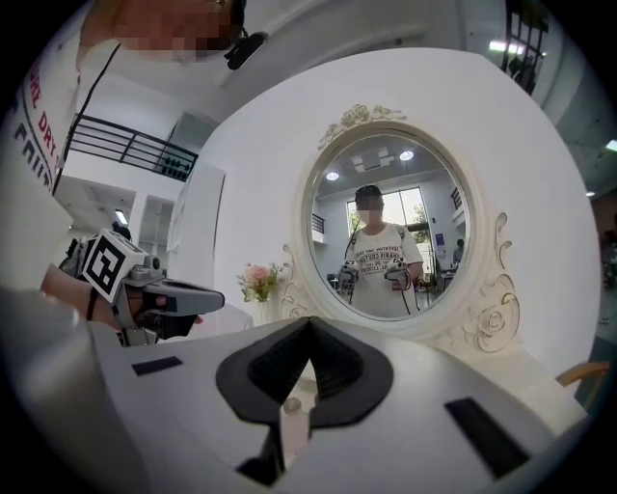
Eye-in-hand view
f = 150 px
Out of point x=380, y=296 and point x=178, y=270, the one further from the camera is point x=178, y=270.
As the crow flies, point x=214, y=136 to point x=377, y=132 is 290.8 centimetres.
The segment joining point x=299, y=183 and point x=345, y=195 has a length of 16.9 centimetres.
Point x=377, y=132 has a depth from the camera of 38.4 centimetres.
Point x=347, y=167 sits 44.4 centimetres from the camera.
From where the picture was taken, point x=214, y=136 is about 193.3 centimetres away.
The camera is separated from point x=299, y=183 by 49.0 centimetres.
The camera is separated from point x=345, y=195 by 44.2 centimetres.
